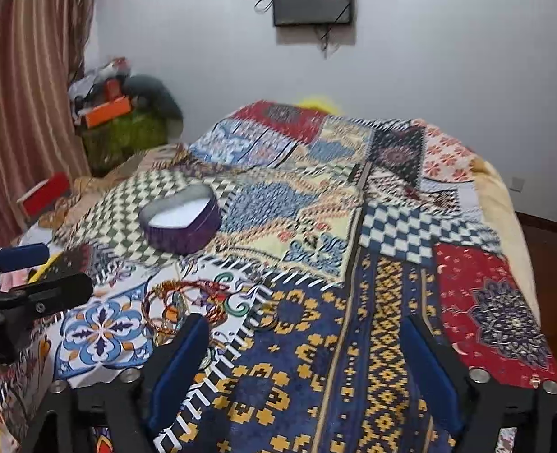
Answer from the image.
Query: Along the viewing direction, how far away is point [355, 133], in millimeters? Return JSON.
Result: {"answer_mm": 719}
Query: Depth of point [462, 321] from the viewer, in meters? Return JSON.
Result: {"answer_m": 0.196}
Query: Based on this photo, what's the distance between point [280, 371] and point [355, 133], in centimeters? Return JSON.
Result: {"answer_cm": 70.2}
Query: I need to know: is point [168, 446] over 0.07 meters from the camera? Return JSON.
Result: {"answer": true}
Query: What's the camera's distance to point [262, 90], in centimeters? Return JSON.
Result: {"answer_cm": 144.9}
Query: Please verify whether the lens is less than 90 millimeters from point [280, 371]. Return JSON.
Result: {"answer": false}
